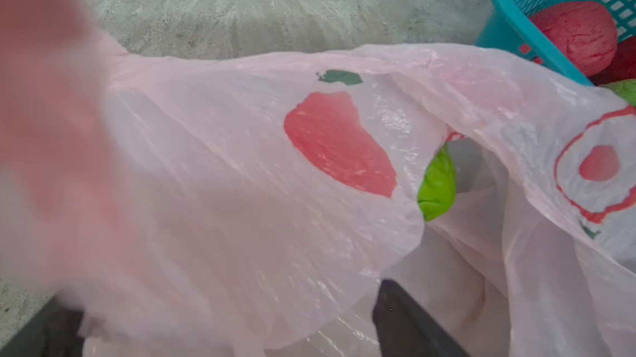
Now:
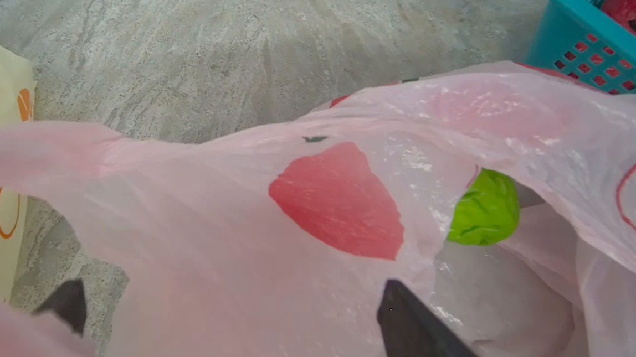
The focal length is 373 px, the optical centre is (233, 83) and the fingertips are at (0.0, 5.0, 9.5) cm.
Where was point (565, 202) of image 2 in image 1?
[518, 167]
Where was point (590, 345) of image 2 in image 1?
[510, 305]
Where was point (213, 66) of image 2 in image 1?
[179, 35]
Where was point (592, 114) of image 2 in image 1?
[549, 90]
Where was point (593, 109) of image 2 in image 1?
[551, 86]
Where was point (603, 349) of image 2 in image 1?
[520, 307]
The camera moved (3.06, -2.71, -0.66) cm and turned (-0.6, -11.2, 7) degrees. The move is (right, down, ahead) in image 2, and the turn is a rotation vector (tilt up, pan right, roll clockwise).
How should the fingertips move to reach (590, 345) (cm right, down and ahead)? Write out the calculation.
Match in image 1: (510, 305)
Lens distortion: small
Without the rotation = (510, 305) rotated by (0.6, 11.2, -7) degrees = (674, 297)
Disparity in x = 674 - 590 = 84 px
Pixels from centre = 674 - 233 = 441 px
Depth = (focal length * move right - pixels from centre * move ahead) / disparity = (373 * 3.06 - 441 * (-0.66)) / 84 = (1141.38 - (-291.06)) / 84 = 1432.44 / 84 = 17.1 cm
Right of the camera ≈ 16.5 cm
Down from the camera ≈ 11.3 cm
Offset = (right, down, depth) - fingertips = (16.5, 11.3, 17.1) - (0.0, 5.0, 9.5) = (16.5, 6.3, 7.6) cm
Between the fingers? no
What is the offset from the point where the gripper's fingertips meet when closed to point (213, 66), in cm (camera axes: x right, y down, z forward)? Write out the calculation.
Match in image 1: (179, 35)
Lens distortion: small
Without the rotation = (179, 35) rotated by (0.6, 11.2, -7) degrees = (246, 34)
Disparity in x = 246 - 213 = 33 px
Pixels from centre = 246 - 233 = 13 px
Depth = (focal length * move right - pixels from centre * move ahead) / disparity = (373 * 3.06 - 13 * (-0.66)) / 33 = (1141.38 - (-8.58)) / 33 = 1149.96 / 33 = 34.8 cm
Right of the camera ≈ -1.9 cm
Down from the camera ≈ -1.4 cm
Offset = (right, down, depth) - fingertips = (-1.9, -1.4, 34.8) - (0.0, 5.0, 9.5) = (-1.9, -6.4, 25.3) cm
Between the fingers? no
